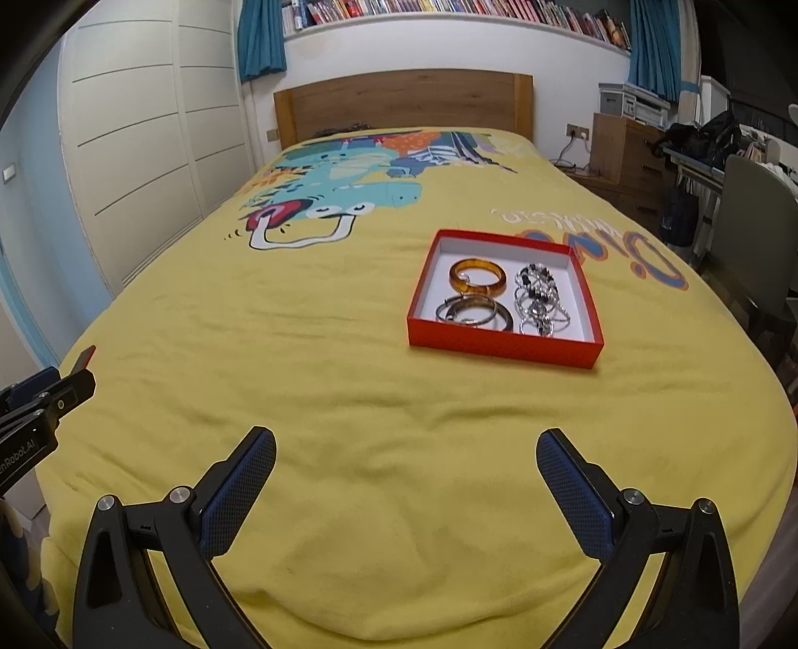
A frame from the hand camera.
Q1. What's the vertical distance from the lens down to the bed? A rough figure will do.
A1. 0.23 m

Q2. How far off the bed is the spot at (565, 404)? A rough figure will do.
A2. 0.00 m

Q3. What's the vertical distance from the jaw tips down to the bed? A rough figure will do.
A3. 0.11 m

